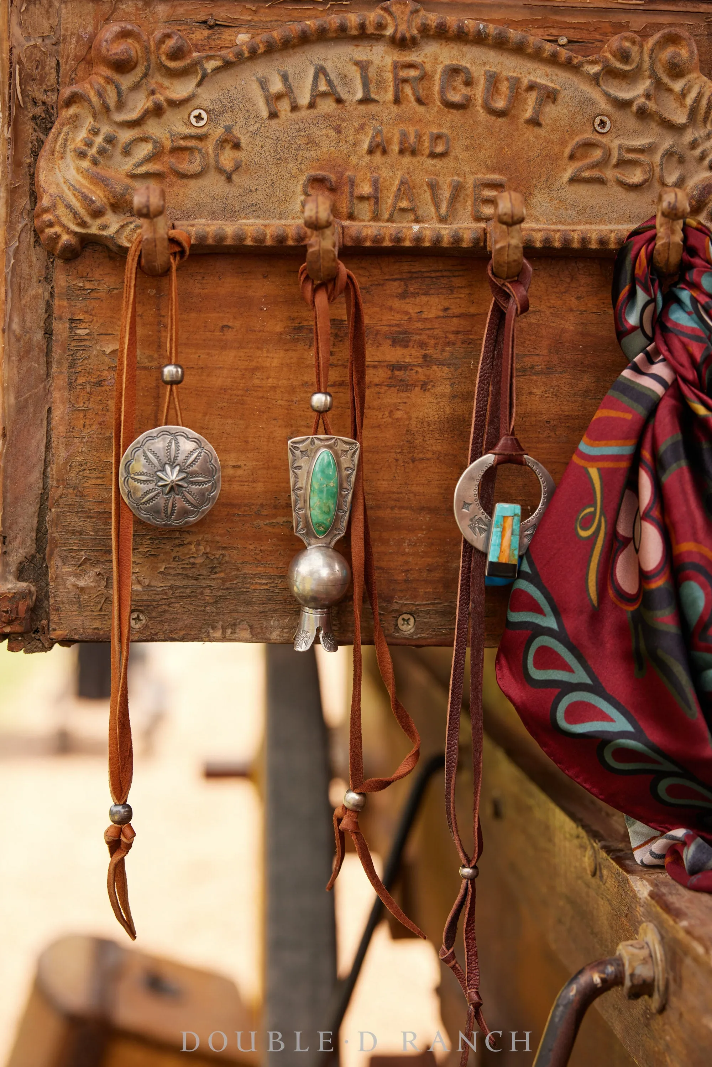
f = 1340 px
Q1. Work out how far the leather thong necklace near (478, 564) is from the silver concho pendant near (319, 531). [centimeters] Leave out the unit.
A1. 8

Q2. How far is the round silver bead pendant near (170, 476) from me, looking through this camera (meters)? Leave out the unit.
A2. 0.65

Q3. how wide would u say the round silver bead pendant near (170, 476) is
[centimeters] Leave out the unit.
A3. 5

